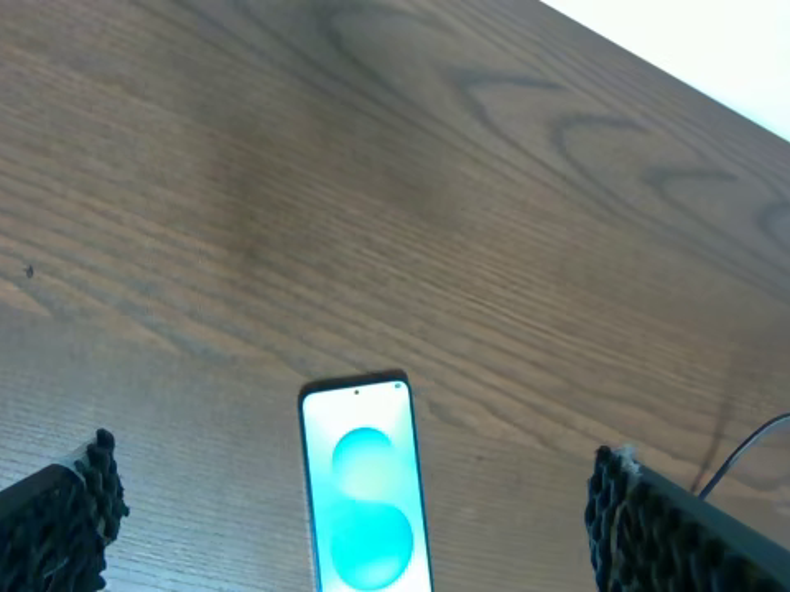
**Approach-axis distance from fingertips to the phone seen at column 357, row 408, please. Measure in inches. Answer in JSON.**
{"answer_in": 8.1}

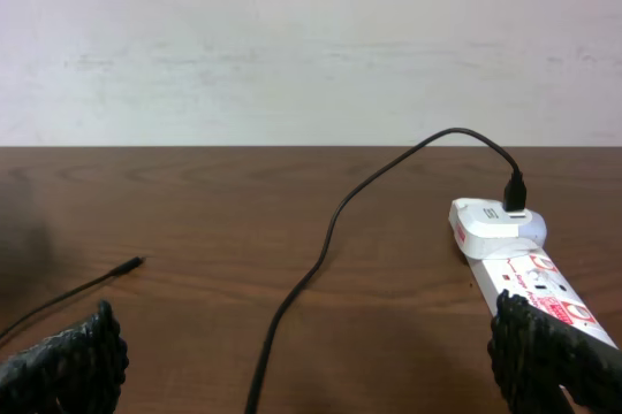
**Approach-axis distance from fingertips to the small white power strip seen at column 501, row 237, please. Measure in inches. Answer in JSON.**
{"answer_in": 7.9}

